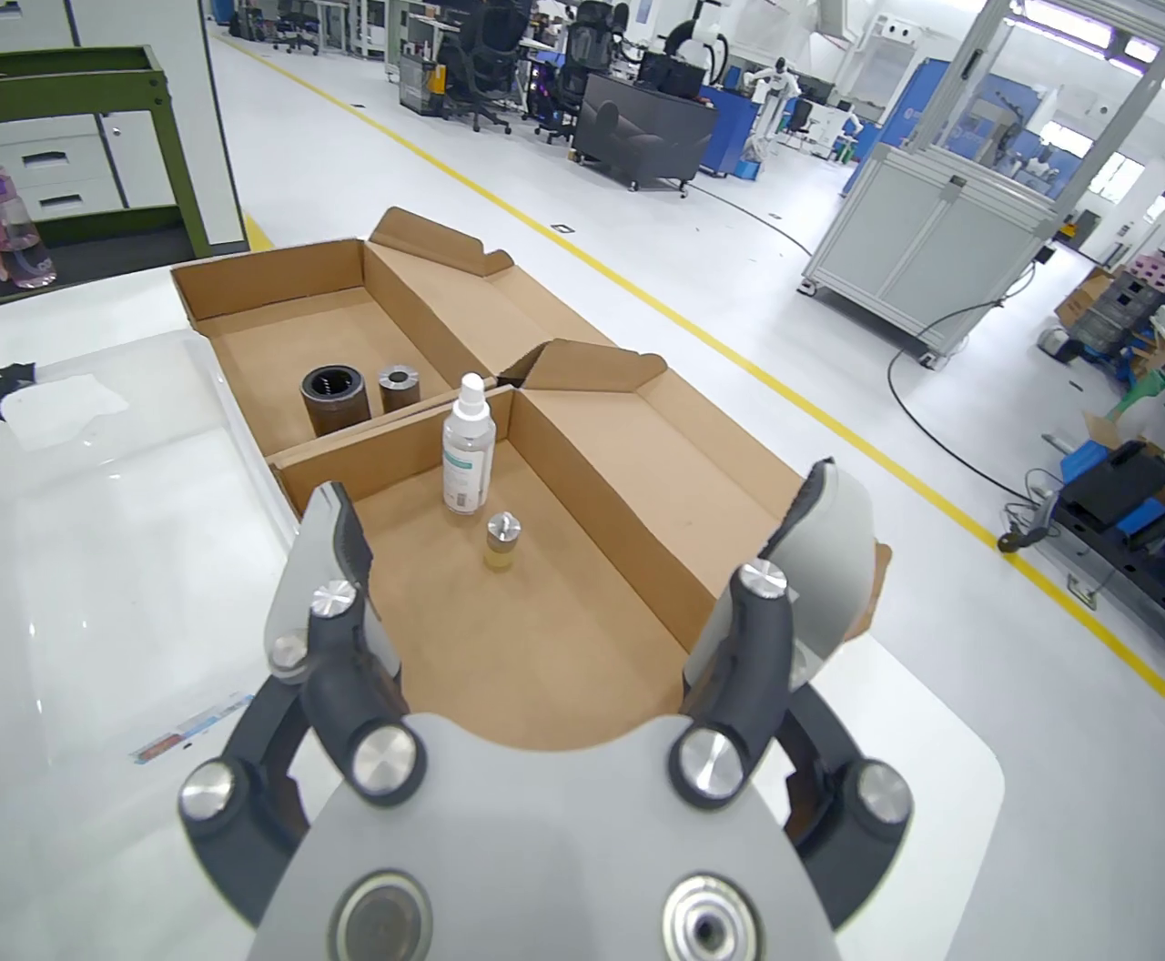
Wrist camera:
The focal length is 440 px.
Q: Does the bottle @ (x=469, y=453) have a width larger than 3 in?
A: nope
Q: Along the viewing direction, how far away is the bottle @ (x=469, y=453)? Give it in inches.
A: The camera is 13.2 in from the bottle @ (x=469, y=453).
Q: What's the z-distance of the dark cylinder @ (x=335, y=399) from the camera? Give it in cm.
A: The dark cylinder @ (x=335, y=399) sits about 36.3 cm away.
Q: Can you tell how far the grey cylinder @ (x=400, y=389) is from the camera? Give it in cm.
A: 41.4 cm or so.
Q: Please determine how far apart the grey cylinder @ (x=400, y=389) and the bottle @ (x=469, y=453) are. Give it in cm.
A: My estimate is 13.2 cm.
